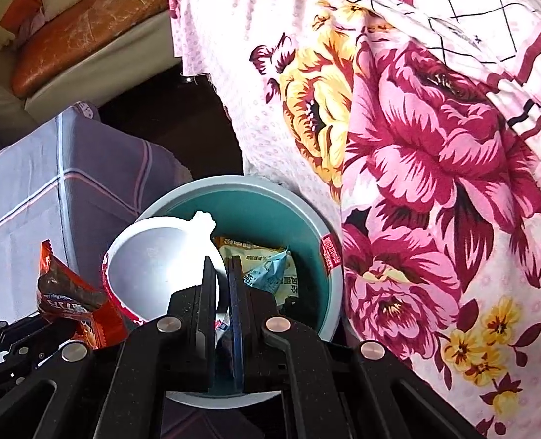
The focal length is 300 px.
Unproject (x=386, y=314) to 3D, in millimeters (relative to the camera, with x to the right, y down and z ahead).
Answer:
(83, 67, 197)

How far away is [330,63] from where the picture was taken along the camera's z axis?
0.196m

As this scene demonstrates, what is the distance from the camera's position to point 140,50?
796 millimetres

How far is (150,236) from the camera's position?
4.95 inches

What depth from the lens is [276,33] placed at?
23.3 cm

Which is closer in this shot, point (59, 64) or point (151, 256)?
point (151, 256)

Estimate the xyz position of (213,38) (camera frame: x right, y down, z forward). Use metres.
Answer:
(-0.063, -0.218, 0.315)

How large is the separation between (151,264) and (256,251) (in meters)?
0.255

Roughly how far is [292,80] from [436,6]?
15.7 centimetres

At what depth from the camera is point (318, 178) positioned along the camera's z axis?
251 millimetres

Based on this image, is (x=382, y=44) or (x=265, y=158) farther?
(x=265, y=158)

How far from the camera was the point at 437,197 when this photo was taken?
0.152 meters

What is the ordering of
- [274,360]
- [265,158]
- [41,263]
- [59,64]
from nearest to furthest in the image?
[274,360], [41,263], [265,158], [59,64]

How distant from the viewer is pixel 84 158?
324 millimetres

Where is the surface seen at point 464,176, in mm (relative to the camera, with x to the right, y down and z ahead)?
(111, -21, 146)

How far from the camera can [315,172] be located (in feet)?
0.824

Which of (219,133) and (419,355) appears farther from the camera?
(219,133)

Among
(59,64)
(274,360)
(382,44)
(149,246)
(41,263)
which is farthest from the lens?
(59,64)

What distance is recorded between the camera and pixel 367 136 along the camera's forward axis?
176 millimetres

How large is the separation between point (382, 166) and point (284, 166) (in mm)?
163

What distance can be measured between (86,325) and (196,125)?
0.924 meters

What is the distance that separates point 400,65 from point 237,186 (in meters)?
0.203
